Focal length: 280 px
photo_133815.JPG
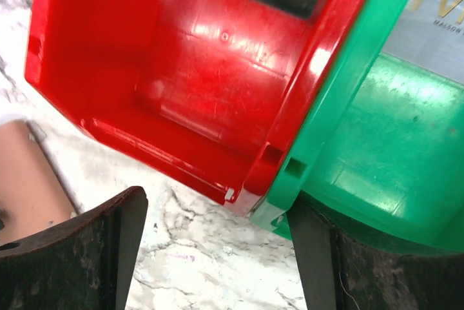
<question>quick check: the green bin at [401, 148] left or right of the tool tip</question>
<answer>Right, as far as I can tell.</answer>
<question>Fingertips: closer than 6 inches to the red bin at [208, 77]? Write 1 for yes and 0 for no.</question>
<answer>1</answer>
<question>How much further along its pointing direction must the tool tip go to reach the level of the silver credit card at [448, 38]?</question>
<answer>The silver credit card at [448, 38]: 2.2 inches.</answer>
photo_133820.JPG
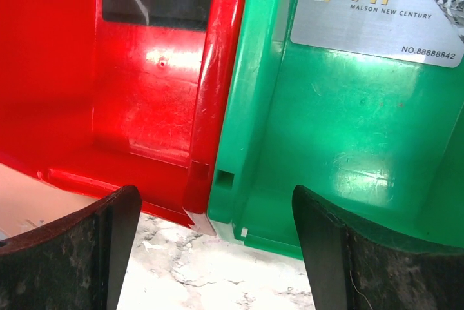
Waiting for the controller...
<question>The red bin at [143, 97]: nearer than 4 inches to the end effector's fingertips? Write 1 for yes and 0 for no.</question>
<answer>1</answer>
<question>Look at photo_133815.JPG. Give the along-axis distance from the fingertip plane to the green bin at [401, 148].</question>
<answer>Something like 1.0 inches.</answer>
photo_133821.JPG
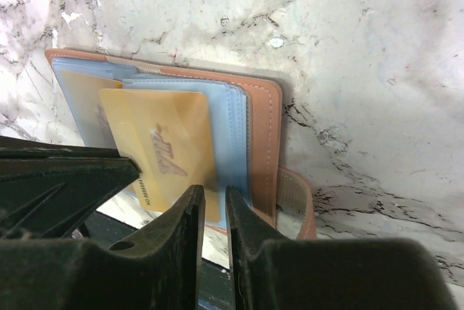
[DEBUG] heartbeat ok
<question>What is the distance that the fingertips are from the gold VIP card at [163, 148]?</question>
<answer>Around 1.4 inches, I'd say.</answer>
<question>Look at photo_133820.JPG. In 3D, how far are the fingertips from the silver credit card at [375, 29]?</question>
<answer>Around 4.7 inches to the silver credit card at [375, 29].</answer>
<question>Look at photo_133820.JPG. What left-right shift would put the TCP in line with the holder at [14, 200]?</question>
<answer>Best guess: 6.0 inches left.</answer>
